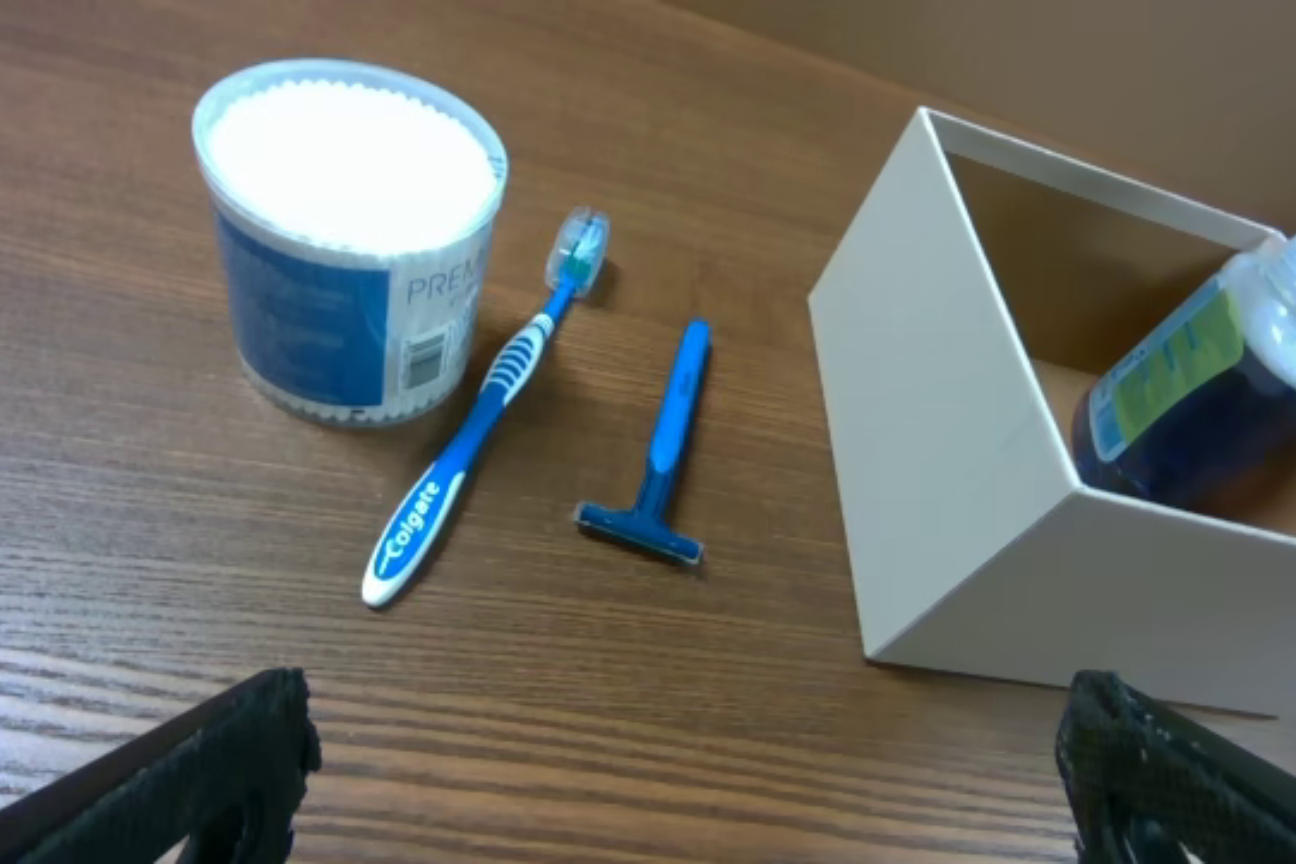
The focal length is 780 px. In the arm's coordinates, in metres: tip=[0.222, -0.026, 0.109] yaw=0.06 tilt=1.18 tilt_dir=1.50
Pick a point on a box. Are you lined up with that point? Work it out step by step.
Box: pixel (1261, 603)
Where the gripper would land if lowered straight down: below the picture
Gap right in the picture ≈ 0.192 m
Gap up in the picture ≈ 0.074 m
Picture right, in the arm's axes = (cos(yaw), sin(yaw)) = (cos(0.06), sin(0.06)) = (0.998, 0.060)
Picture up, in the arm's axes = (-sin(yaw), cos(yaw)) = (-0.060, 0.998)
Move = gap right × picture right + gap up × picture up = 0.192 × (0.998, 0.060) + 0.074 × (-0.060, 0.998) = (0.187, 0.085) m
Target = tip + move = (0.222, -0.026) + (0.187, 0.085) = (0.409, 0.059) m
Distance to move = √(0.187² + 0.085²) = 0.205 m
Lined up (within 0.02 m)? 0.205 ≥ 0.02, so no
